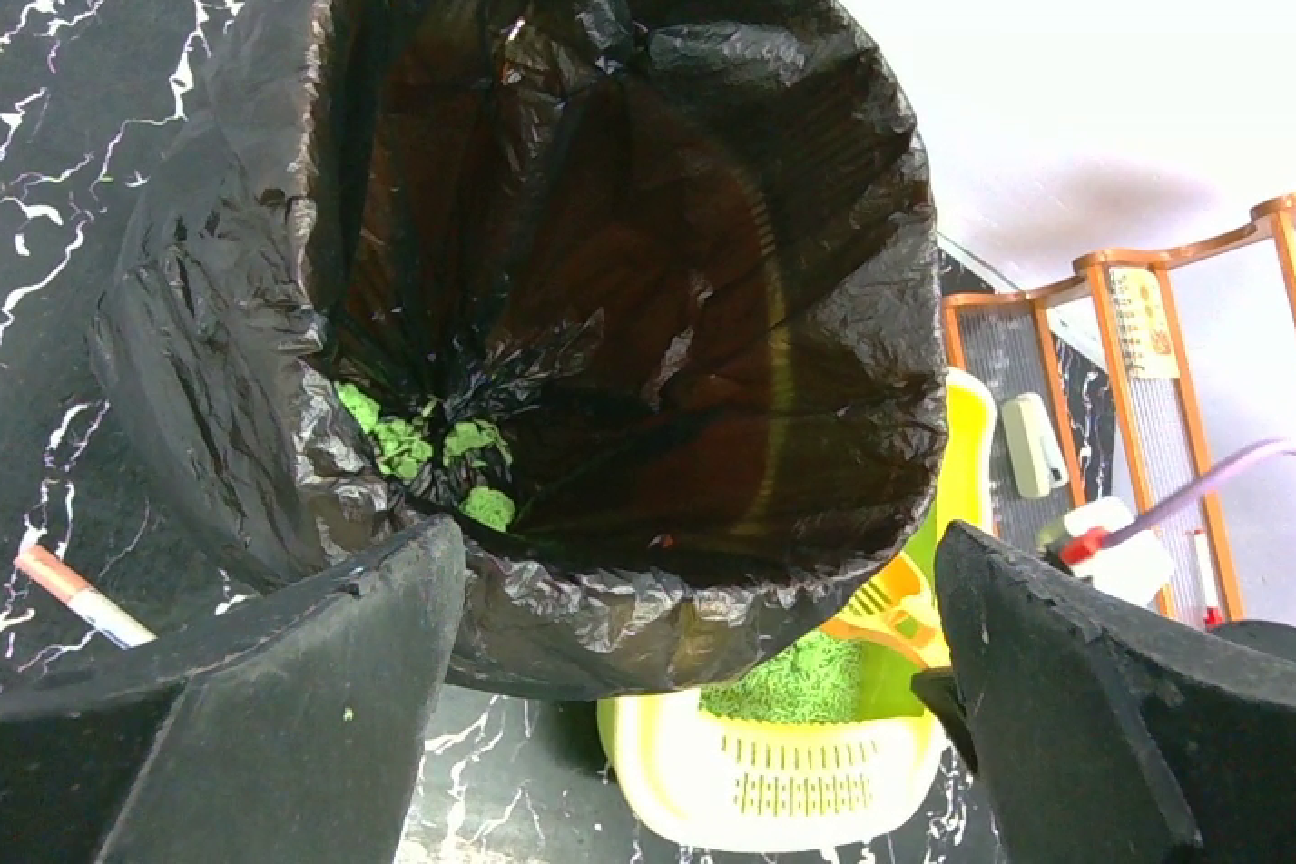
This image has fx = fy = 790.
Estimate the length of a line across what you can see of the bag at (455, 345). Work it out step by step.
True span ≈ 28.7 cm
Endpoints: (91, 345), (939, 345)
Span in the image = 939 - 91 = 848 px
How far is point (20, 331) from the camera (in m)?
0.391
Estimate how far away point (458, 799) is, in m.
0.472
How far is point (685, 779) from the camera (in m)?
0.461
